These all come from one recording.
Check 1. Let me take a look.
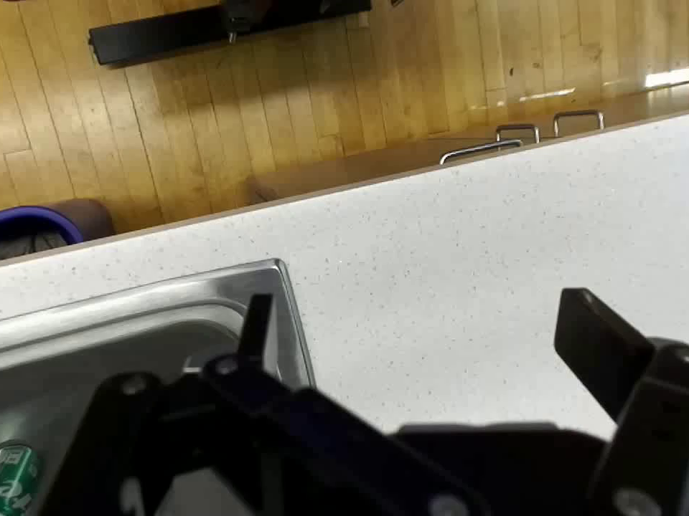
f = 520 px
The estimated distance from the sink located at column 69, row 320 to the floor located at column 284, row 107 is 96.7 centimetres.
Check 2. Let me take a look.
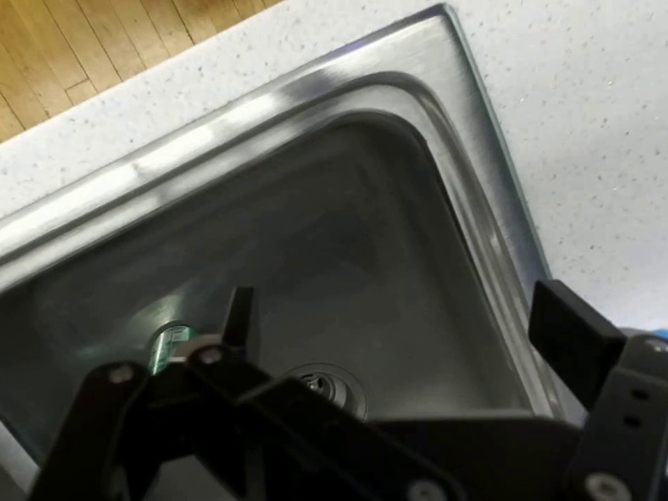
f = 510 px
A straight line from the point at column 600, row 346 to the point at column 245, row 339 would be 8.6 centimetres long.
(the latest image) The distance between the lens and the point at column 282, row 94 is 32.0 centimetres.
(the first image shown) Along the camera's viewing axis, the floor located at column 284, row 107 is 127.0 centimetres out.
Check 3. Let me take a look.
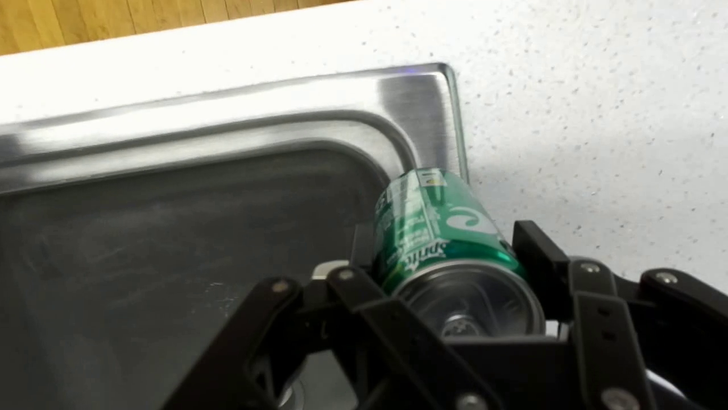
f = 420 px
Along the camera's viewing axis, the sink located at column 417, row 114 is 26.4 centimetres out.
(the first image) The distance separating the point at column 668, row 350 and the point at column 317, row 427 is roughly 8.3 centimetres.
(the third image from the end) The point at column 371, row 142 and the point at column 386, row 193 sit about 92.8 centimetres from each other.
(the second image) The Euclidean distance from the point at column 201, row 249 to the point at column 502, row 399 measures 32.3 centimetres.
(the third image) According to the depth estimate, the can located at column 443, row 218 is 15.5 centimetres from the camera.
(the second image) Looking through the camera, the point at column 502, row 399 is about 50.5 centimetres away.
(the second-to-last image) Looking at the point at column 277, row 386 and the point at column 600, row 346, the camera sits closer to the point at column 277, row 386.
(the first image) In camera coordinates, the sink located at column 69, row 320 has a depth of 40.0 centimetres.
